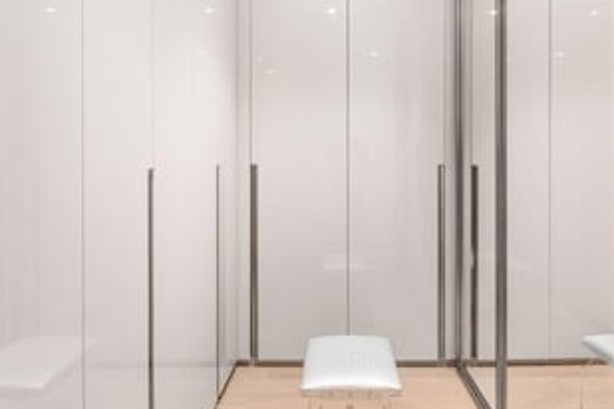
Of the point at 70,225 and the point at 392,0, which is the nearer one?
the point at 70,225

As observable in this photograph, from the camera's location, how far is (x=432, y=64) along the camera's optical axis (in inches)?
148

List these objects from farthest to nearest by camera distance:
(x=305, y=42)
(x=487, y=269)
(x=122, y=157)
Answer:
(x=305, y=42) → (x=487, y=269) → (x=122, y=157)

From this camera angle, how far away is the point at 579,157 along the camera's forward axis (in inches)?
71.6

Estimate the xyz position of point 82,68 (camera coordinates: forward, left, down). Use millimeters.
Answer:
(1525, 534, -330)

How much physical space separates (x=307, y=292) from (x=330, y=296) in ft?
0.49

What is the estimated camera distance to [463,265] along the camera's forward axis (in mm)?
3738

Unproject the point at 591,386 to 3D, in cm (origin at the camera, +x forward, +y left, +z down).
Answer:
(173, -79, 50)

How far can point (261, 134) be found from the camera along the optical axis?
3.86m

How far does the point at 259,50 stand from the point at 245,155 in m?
0.65

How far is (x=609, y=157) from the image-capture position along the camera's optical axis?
62.5 inches

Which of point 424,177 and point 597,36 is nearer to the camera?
point 597,36

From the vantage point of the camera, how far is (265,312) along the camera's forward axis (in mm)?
3989

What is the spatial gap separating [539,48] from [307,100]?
193 centimetres

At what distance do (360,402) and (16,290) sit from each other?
237 cm

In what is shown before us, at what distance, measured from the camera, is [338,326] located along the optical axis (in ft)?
13.0

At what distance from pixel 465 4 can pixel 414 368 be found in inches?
88.1

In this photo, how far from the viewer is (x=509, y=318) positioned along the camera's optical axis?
255cm

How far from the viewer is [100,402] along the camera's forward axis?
1.72m

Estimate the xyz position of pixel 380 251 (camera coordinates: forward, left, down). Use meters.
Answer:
(3.89, -0.46, 0.28)

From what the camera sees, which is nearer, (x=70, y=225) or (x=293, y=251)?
(x=70, y=225)

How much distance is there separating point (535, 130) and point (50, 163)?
155cm

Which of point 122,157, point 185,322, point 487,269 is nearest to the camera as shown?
point 122,157
